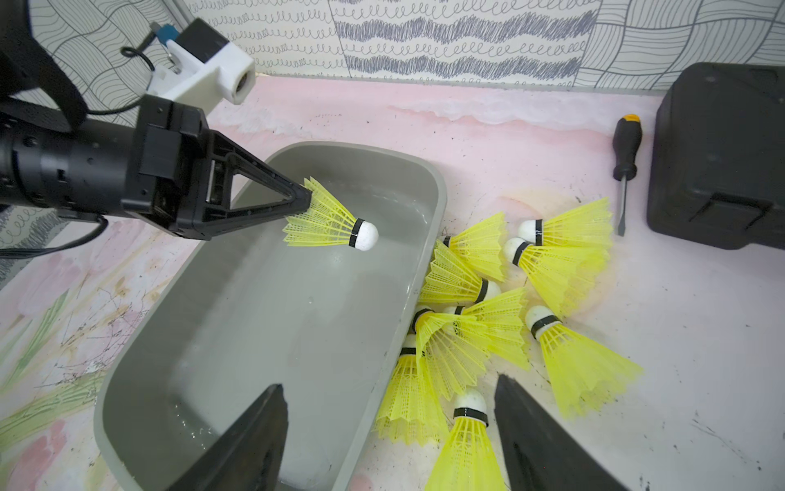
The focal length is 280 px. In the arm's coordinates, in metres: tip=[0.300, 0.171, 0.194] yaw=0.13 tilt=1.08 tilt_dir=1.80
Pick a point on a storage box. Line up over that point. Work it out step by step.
Storage box: pixel (254, 322)
Spot straight below the gripper: (421, 422)
Error right in the image ≈ -0.192 m
Error up in the image ≈ 0.096 m
Image right, in the arm's axes = (cos(yaw), sin(yaw)) = (cos(0.13), sin(0.13)) = (0.992, 0.130)
Image up, in the arm's axes = (-sin(yaw), cos(yaw)) = (-0.130, 0.992)
Move = error right * image right + error up * image up = -0.192 * (0.992, 0.130) + 0.096 * (-0.130, 0.992) = (-0.203, 0.070) m
New position = tip + move = (0.300, 0.171) + (-0.203, 0.070) = (0.097, 0.241) m
Distance to move = sqrt((-0.203)^2 + 0.070^2) = 0.215 m
Lined up before moving (within 0.02 m)? 0.215 >= 0.02, so no
